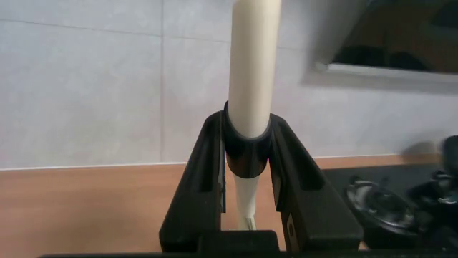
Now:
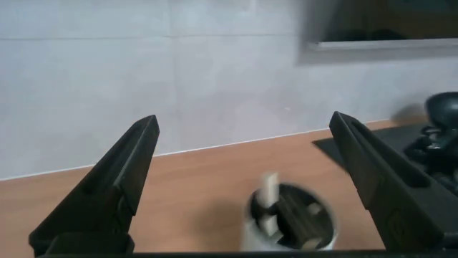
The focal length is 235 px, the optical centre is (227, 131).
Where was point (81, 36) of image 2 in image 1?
[52, 23]
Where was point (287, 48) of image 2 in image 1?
[293, 64]
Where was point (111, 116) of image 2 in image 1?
[83, 116]
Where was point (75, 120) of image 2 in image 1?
[40, 116]
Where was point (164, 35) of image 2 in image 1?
[151, 33]
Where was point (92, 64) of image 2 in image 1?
[63, 56]
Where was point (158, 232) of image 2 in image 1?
out of view
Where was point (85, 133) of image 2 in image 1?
[51, 132]
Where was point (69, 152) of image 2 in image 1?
[30, 150]
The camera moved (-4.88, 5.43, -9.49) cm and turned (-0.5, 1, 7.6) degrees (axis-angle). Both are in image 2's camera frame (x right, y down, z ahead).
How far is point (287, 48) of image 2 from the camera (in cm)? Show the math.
In image 1: (293, 64)
Lens distortion: small
Corrected for the turn = (293, 64) rotated by (0.5, -1, -7.6) degrees = (279, 54)
Parallax in x = 279 - 287 = -8 px, too small to triangulate
Depth ≈ 80.5 cm
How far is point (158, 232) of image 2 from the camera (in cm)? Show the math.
In image 1: out of view, so can't triangulate
Depth ≈ 54.9 cm
